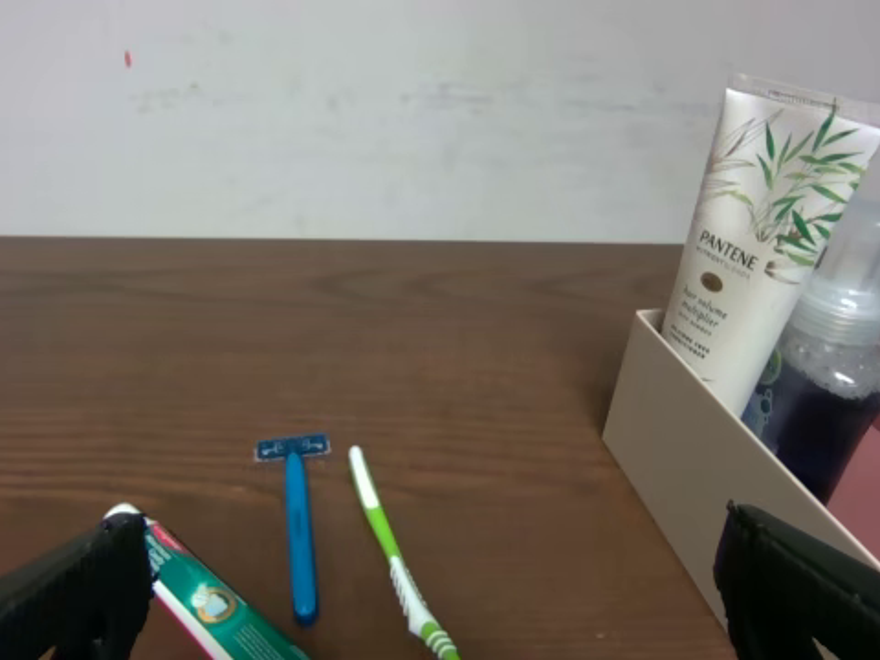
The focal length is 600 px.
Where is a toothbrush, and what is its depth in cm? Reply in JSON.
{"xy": [424, 626], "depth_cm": 24.8}
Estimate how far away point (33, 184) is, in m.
0.559
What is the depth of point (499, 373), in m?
0.424
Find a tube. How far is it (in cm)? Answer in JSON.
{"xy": [798, 138], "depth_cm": 23.4}
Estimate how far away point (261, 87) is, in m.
0.527
